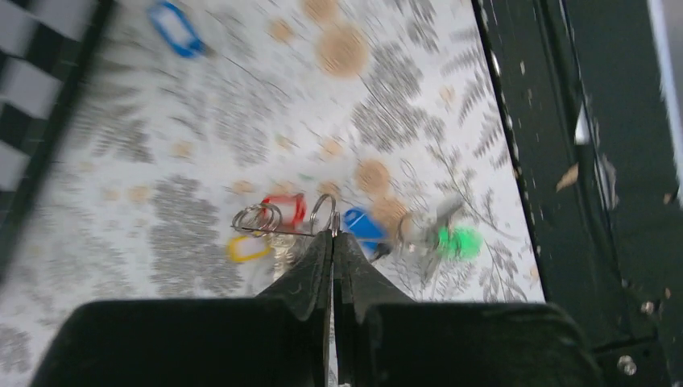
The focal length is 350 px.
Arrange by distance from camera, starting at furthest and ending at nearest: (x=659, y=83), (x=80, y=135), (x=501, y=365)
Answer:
1. (x=80, y=135)
2. (x=659, y=83)
3. (x=501, y=365)

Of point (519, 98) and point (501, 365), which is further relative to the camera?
point (519, 98)

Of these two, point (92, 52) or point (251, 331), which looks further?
point (92, 52)

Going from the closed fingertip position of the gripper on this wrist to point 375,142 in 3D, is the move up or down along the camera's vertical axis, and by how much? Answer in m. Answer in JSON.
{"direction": "up", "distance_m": 0.065}

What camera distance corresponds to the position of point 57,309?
1.099 ft

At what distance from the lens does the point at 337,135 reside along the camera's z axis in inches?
11.57

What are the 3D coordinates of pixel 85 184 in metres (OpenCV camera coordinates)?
(-0.235, -0.012, 0.313)

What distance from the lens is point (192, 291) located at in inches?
12.76

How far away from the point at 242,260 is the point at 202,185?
0.07 m

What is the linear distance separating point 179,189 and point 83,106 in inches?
4.32

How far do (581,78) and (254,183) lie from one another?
0.28 meters

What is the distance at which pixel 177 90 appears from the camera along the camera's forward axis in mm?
295

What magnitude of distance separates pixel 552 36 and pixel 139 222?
0.39 m

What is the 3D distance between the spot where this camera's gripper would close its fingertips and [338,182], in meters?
0.15

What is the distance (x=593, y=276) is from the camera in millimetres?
300

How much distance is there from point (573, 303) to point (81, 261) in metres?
0.46

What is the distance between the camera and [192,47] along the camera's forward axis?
284 mm

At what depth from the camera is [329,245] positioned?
0.398 ft

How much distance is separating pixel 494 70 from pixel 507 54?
1.5 centimetres

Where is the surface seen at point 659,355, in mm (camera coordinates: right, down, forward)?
(279, 139, 303)

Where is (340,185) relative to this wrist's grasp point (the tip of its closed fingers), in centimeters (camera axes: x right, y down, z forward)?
(0.0, -2.9, 15.1)

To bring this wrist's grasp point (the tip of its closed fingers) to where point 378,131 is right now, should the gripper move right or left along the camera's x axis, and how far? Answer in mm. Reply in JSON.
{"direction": "right", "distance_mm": 32}

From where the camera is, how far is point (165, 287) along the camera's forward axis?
0.33 metres

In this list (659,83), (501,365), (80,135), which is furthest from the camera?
(80,135)

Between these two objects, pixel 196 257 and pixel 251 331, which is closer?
pixel 251 331

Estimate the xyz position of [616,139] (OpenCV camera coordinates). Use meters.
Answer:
(0.222, -0.047, 0.278)

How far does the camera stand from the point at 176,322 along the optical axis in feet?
0.10
